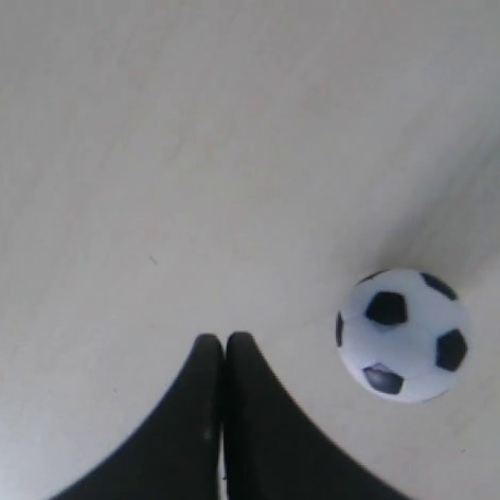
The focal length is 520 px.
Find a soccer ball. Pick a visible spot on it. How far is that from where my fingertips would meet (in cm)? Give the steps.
Where the fingertips would meet: pixel (226, 372), depth ≈ 12.0 cm
Soccer ball: pixel (403, 335), depth ≈ 12.8 cm
Forward = object depth − fingertip depth = 12.8 − 12.0 = 0.8 cm
Right of the fingertips ≈ 4.3 cm
Down from the fingertips ≈ -0.7 cm
Distance = √(forward² + right² + down²) = √(0.8² + 4.3² + (-0.7)²) = 4.4 cm
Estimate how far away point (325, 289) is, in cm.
16.2
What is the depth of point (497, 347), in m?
0.163
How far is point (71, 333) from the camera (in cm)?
18.0
